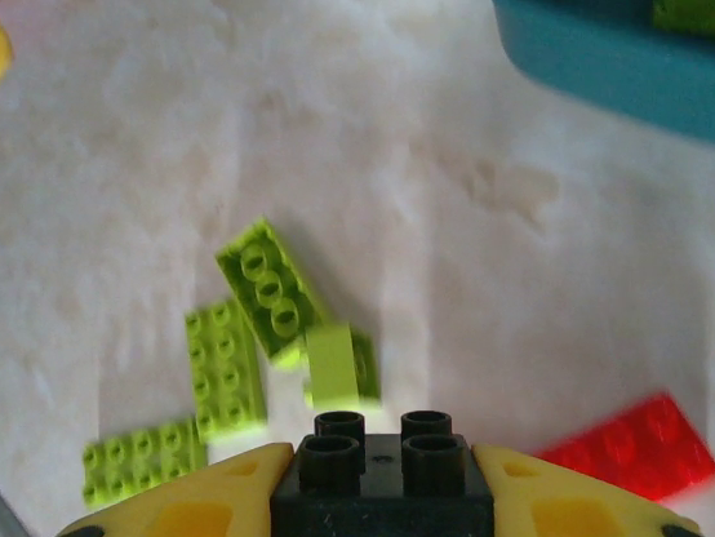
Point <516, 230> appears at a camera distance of 22.4 centimetres.
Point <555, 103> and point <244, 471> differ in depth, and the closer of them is point <244, 471>.
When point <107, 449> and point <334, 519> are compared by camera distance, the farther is point <107, 449>.
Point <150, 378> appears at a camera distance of 26.4 centimetres.
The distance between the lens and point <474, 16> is 26.3 centimetres.
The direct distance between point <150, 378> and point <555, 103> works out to 24.2 centimetres.
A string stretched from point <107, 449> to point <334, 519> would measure 21.9 centimetres.
